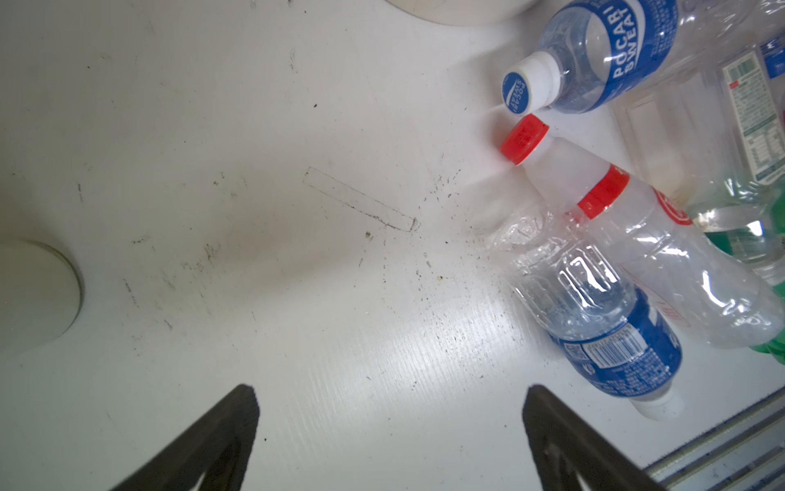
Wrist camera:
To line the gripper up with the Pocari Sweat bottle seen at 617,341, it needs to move 13 centimeters to the right.
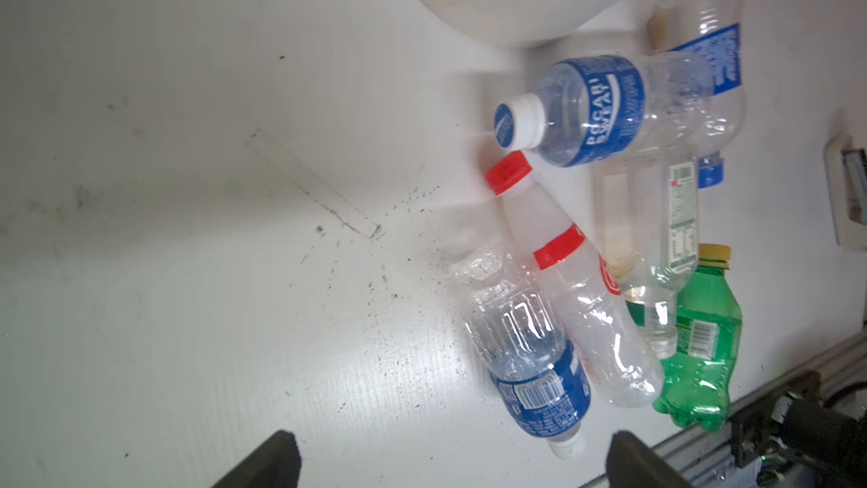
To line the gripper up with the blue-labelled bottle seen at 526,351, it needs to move 4 centimeters to the right.
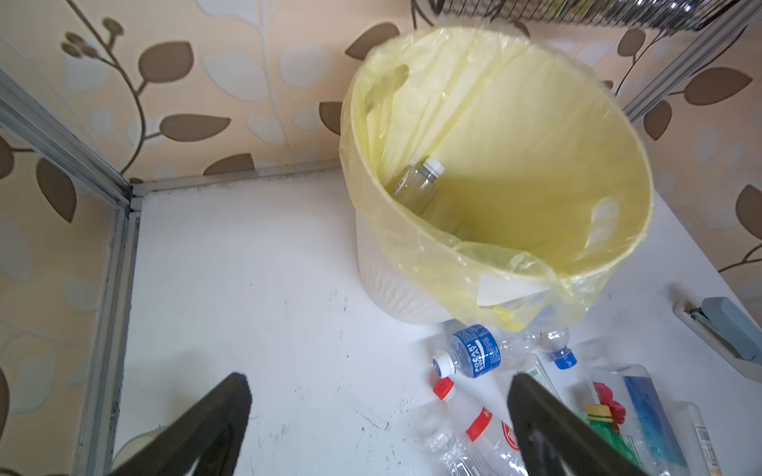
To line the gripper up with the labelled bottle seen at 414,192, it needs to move 5 centimeters to the right.
